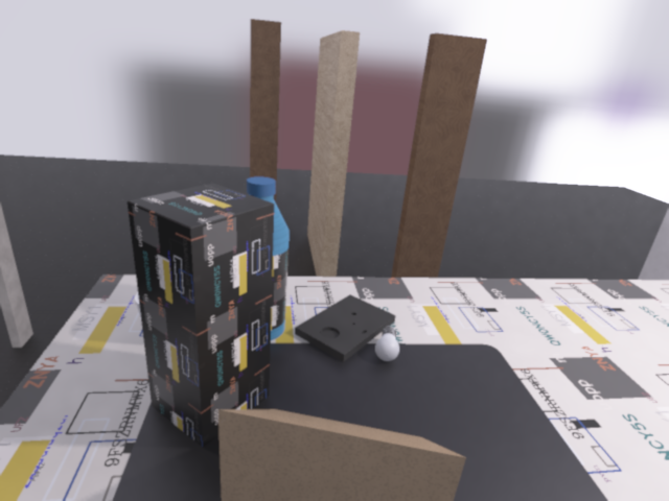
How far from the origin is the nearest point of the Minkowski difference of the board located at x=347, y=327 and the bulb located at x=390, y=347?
0.9 cm
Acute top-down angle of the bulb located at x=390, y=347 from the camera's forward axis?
9°
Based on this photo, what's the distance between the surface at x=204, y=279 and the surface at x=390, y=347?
24.6 cm
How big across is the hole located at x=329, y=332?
2.4 cm
